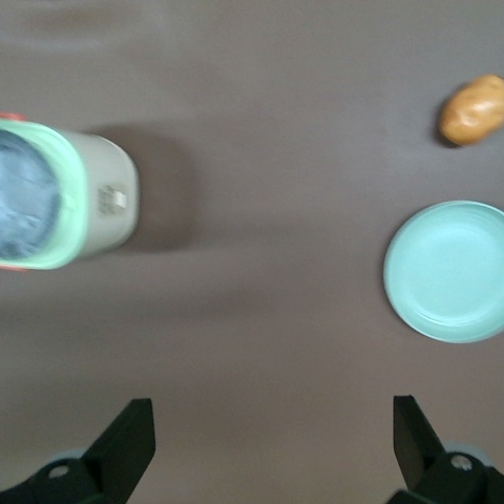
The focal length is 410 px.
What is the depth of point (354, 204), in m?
0.575
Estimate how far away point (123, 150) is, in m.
0.563
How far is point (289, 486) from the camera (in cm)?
66.4
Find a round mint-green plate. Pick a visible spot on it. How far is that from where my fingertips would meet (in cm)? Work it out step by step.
Where the fingertips would meet: at (277, 391), depth: about 15.5 cm
Round mint-green plate: at (460, 263), depth: about 56.7 cm
Forward = object depth - fingertip depth = 56.7 - 15.5 = 41.2 cm
Right of the fingertips: about 23.1 cm
Down from the fingertips: about -3.9 cm
Total distance = sqrt(forward^2 + right^2 + down^2) = sqrt(41.2^2 + 23.1^2 + (-3.9)^2) = 47.4 cm
